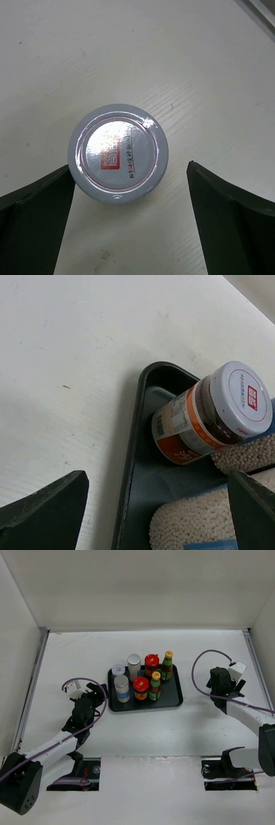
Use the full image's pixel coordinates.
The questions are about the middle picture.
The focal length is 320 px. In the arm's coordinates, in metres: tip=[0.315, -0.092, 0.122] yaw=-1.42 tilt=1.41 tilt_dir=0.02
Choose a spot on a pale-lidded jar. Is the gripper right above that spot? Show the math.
Pale-lidded jar: at (226, 409)
Spot straight below the gripper: (63, 521)
Error right in the image ≈ 0.071 m
Error up in the image ≈ 0.073 m
Image right, in the arm's axes = (cos(yaw), sin(yaw)) = (cos(-1.42), sin(-1.42)) = (0.150, -0.989)
Image up, in the arm's axes = (-sin(yaw), cos(yaw)) = (0.989, 0.150)
Move = error right × image right + error up × image up = 0.071 × (0.150, -0.989) + 0.073 × (0.989, 0.150) = (0.083, -0.059) m
New position = tip + move = (0.315, -0.092) + (0.083, -0.059) = (0.398, -0.151) m
Length of the move = √(0.083² + (-0.059)²) = 0.102 m
Lined up (within 0.02 m)? 0.102 ≥ 0.02, so no
